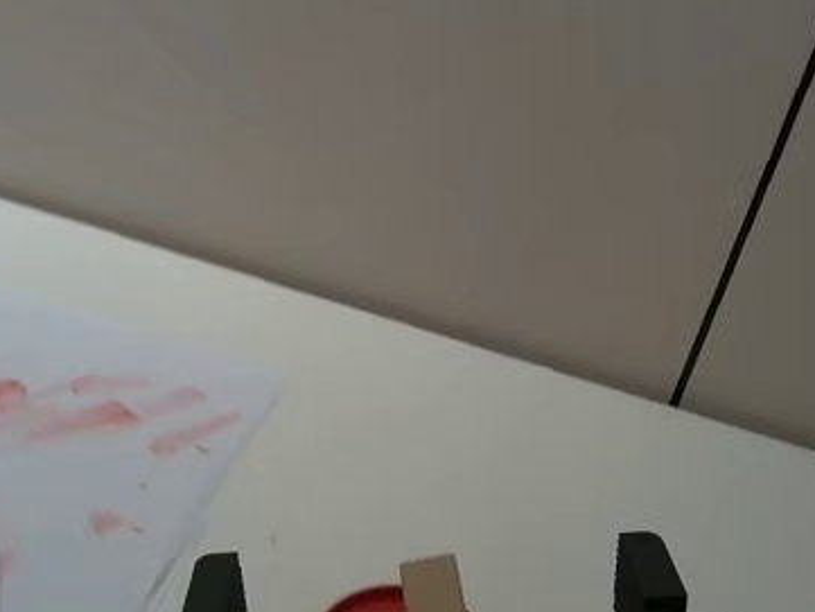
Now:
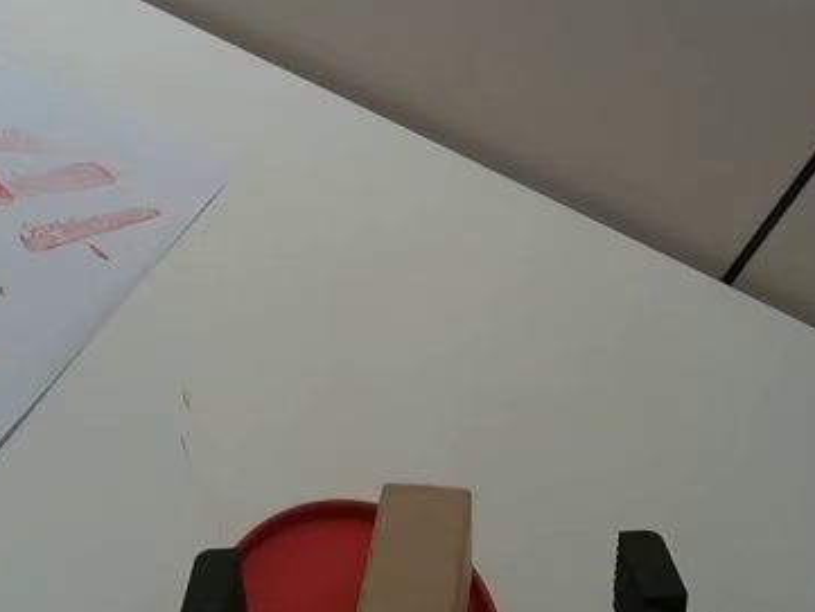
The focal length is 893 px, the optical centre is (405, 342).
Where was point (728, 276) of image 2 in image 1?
[673, 400]
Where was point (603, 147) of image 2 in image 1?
[558, 319]
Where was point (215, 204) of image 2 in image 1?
[278, 404]
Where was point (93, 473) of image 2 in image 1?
hidden
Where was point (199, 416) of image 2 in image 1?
[285, 552]
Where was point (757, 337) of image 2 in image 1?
[700, 443]
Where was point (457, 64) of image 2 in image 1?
[440, 276]
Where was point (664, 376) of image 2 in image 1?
[626, 482]
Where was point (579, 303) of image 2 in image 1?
[554, 437]
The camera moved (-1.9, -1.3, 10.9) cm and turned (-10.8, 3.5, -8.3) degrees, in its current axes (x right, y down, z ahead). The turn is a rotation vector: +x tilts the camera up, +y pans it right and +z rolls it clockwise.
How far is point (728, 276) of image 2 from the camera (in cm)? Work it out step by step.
In image 1: (673, 400)
Lens distortion: small
With the camera's turn undone = (673, 400) rotated by (10.8, -3.5, 8.3) degrees = (616, 266)
Parallax in x = 616 − 728 = -112 px
Pixels from centre = 616 − 405 = 211 px
Depth = (focal length × move right − pixels from centre × move ahead) / parallax = (893 × (-1.9) − 211 × 10.9) / (-112) = (-1696.7 − 2299.9) / (-112) = -3996.6 / (-112) = 35.7 cm
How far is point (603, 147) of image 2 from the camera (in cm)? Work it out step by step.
In image 1: (558, 319)
Lens distortion: small
With the camera's turn undone = (558, 319) rotated by (10.8, -3.5, 8.3) degrees = (519, 168)
Parallax in x = 519 − 603 = -84 px
Pixels from centre = 519 − 405 = 114 px
Depth = (focal length × move right − pixels from centre × move ahead) / parallax = (893 × (-1.9) − 114 × 10.9) / (-84) = (-1696.7 − 1242.6) / (-84) = -2939.3 / (-84) = 35.0 cm
